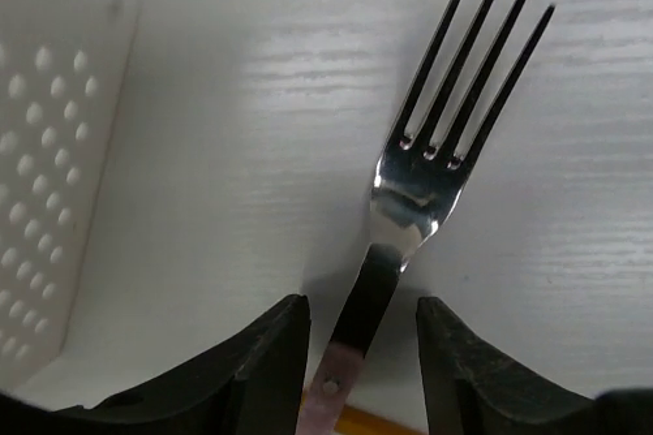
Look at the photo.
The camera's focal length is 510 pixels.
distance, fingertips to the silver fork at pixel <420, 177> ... 0.041 metres
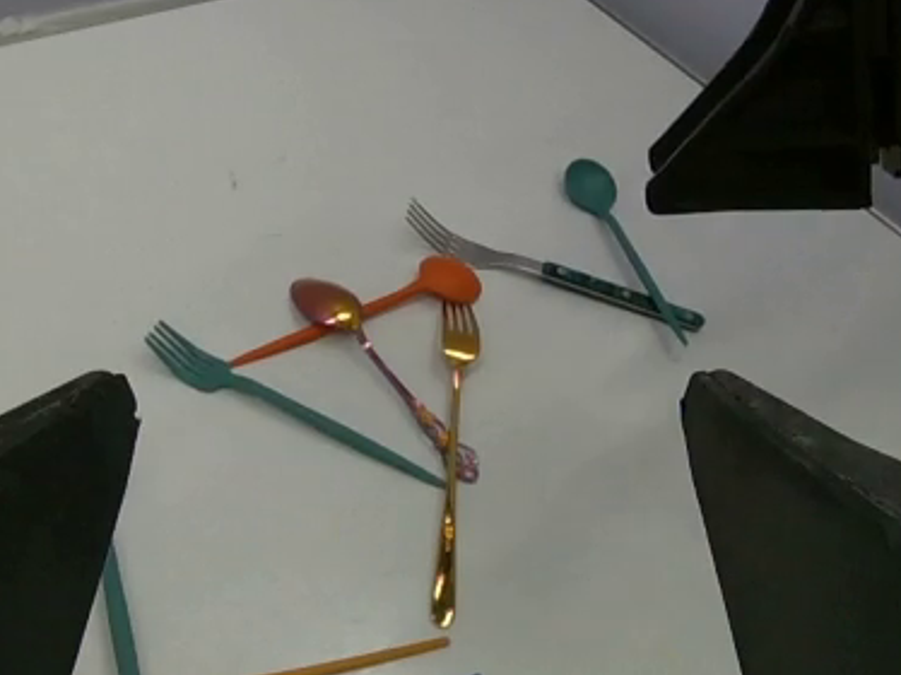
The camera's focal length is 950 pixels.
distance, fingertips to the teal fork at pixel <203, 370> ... 0.381 metres
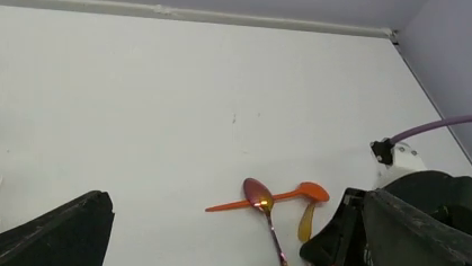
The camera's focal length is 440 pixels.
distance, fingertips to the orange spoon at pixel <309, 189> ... 0.434 metres
